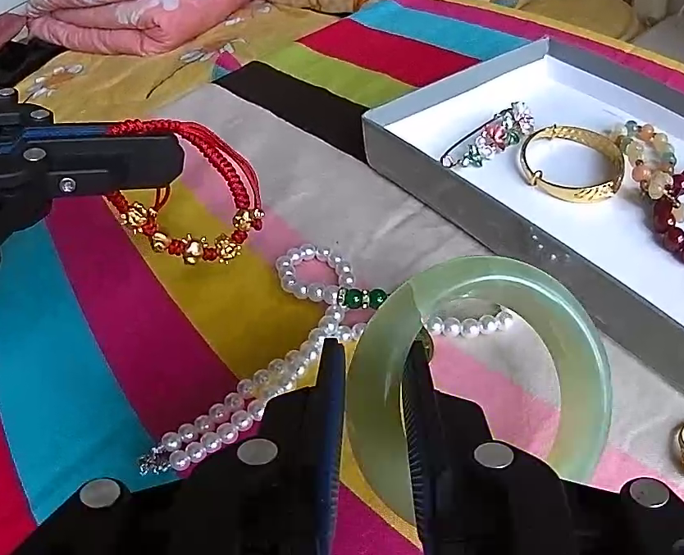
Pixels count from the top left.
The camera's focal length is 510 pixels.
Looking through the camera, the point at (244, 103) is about 36.5 centimeters away.
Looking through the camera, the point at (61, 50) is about 116.6 centimeters away.
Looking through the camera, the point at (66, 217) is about 30.0 centimeters away.
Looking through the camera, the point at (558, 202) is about 23.9 centimeters away.
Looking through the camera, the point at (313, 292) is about 20.9 centimeters away.
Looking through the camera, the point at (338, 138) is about 31.2 centimeters away.
